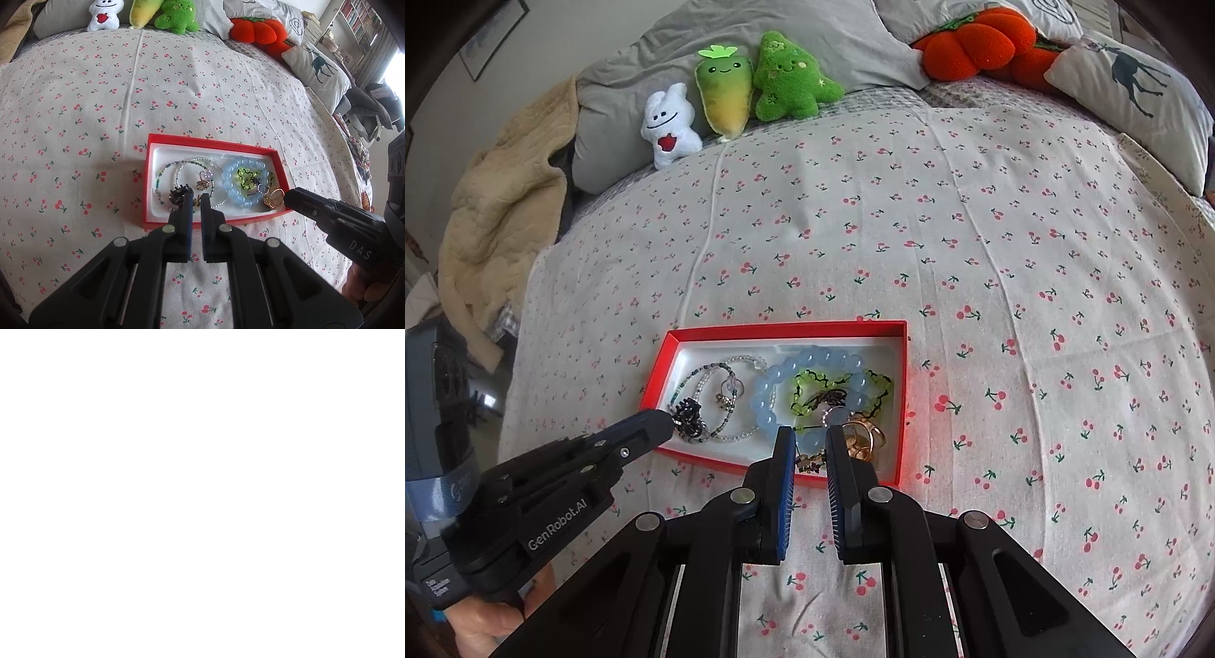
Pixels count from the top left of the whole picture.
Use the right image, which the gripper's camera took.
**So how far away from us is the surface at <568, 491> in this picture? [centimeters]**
8.2 centimeters

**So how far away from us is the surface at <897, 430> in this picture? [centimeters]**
15.2 centimeters

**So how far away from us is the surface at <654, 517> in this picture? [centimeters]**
6.3 centimeters

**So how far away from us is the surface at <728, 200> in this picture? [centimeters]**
34.6 centimeters

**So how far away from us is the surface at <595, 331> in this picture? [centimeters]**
33.2 centimeters

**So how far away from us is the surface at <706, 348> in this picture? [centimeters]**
22.2 centimeters

